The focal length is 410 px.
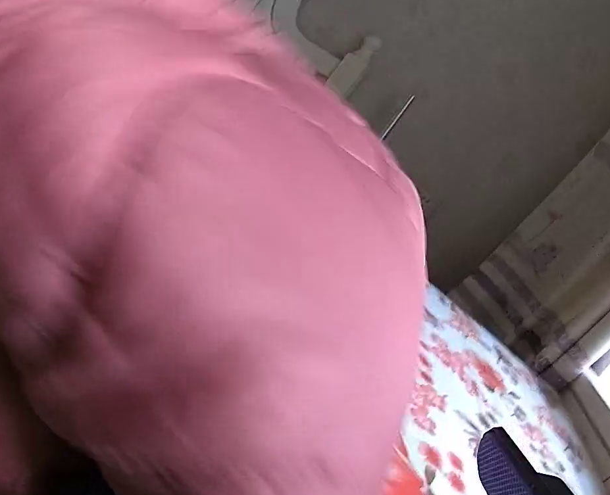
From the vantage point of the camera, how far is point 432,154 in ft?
4.089

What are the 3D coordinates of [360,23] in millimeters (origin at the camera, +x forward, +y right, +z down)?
(1199, 172, -755)

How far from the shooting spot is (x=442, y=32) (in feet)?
3.781

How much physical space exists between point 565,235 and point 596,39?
81.6cm

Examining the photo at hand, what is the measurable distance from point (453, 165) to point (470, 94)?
250 mm

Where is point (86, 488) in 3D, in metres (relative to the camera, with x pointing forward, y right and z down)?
(0.066, -0.048, 0.049)

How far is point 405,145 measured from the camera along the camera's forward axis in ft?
4.130

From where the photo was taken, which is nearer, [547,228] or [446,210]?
[547,228]

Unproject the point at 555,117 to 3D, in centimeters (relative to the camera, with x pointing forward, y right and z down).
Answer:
(111.6, 80.5, -46.7)

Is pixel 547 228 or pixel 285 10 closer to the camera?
pixel 547 228

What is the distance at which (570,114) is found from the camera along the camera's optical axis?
109.7cm

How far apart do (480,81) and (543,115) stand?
23.4cm

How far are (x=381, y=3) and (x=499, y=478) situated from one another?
55.89 inches

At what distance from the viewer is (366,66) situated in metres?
1.228

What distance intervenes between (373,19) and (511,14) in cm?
47.2

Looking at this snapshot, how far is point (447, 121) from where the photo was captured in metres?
1.212

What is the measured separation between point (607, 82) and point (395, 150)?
838 mm

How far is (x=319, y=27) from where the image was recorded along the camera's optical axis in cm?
123.2

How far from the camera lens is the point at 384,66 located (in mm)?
1215

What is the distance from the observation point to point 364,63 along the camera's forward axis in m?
1.225
